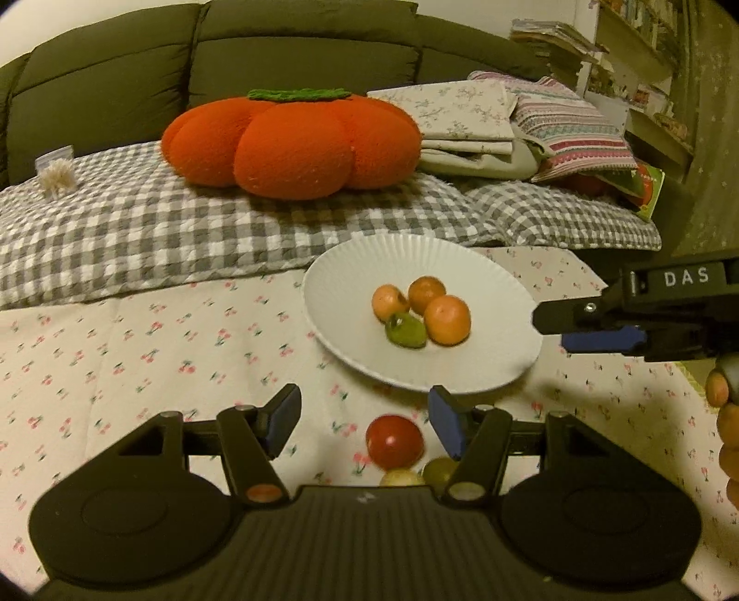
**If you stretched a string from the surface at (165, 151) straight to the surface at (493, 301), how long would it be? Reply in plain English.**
The vector from the surface at (165, 151) to the surface at (493, 301) has a length of 434 mm.

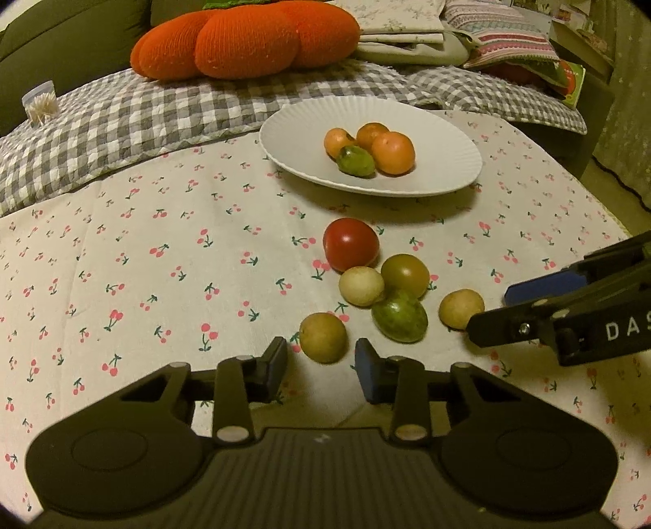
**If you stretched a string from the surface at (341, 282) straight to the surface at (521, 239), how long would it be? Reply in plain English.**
The vector from the surface at (341, 282) to the surface at (521, 239) has a length of 181 mm.

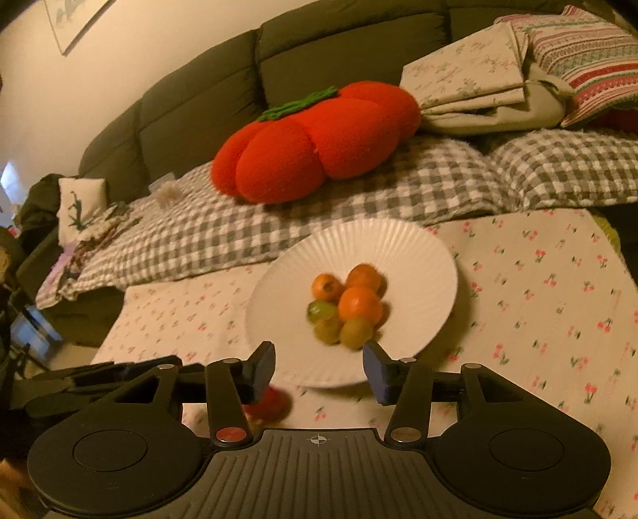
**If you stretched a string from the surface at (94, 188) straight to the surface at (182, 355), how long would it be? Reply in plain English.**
The vector from the surface at (94, 188) to the surface at (182, 355) has a length of 1147 mm.

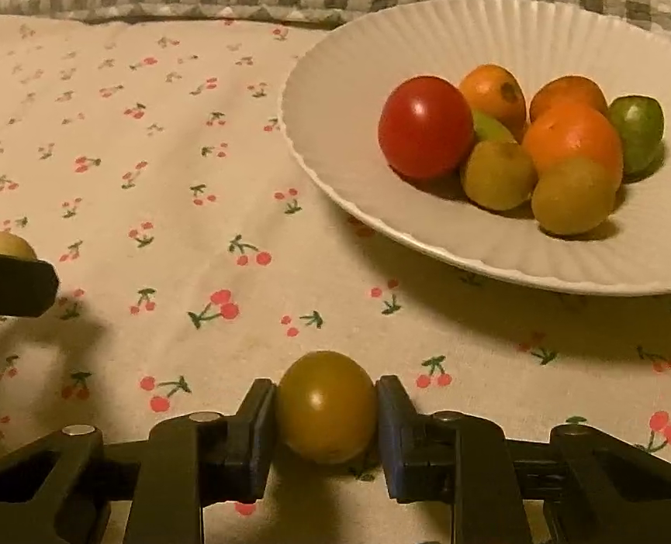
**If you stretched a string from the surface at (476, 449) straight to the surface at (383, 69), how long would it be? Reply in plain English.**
The vector from the surface at (476, 449) to the surface at (383, 69) has a length of 214 mm.

